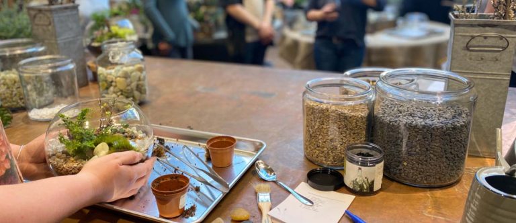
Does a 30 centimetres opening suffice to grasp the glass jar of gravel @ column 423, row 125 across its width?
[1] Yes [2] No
1
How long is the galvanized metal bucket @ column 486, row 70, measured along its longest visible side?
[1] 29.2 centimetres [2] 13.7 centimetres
1
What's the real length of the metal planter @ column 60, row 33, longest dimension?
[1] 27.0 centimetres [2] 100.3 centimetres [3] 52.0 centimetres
1
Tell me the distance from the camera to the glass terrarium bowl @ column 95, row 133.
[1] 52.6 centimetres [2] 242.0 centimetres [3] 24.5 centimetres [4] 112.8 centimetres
4
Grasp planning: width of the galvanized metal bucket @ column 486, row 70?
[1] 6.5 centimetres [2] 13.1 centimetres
2
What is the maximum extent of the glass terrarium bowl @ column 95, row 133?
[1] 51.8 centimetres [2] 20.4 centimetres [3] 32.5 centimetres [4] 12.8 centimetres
2
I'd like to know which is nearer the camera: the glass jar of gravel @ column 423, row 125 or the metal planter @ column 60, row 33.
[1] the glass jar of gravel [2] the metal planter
1
